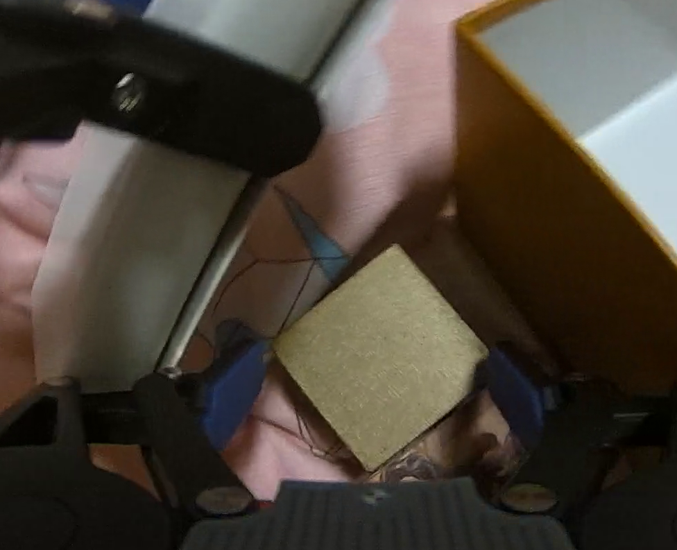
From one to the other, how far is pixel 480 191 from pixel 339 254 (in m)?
0.056

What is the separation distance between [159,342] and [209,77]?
0.213 ft

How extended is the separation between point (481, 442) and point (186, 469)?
140 mm

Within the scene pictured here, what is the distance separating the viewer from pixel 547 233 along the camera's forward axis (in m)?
0.150

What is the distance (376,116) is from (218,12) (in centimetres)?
10.5

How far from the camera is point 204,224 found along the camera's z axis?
0.100 meters

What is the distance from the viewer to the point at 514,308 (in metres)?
0.211

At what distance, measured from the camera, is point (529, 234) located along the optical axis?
16.2 centimetres

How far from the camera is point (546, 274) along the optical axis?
0.549 feet

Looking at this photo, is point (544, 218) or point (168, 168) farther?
point (544, 218)

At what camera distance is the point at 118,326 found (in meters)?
0.108

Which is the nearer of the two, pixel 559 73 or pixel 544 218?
pixel 544 218

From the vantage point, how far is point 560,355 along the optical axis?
19.3 centimetres

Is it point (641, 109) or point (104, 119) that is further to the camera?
point (641, 109)

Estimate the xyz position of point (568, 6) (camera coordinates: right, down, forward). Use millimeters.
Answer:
(79, -92, 149)

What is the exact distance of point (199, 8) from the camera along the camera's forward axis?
0.284ft

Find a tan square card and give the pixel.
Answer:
(379,362)

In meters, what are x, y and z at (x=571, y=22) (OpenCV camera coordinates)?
(0.083, -0.089, 0.157)
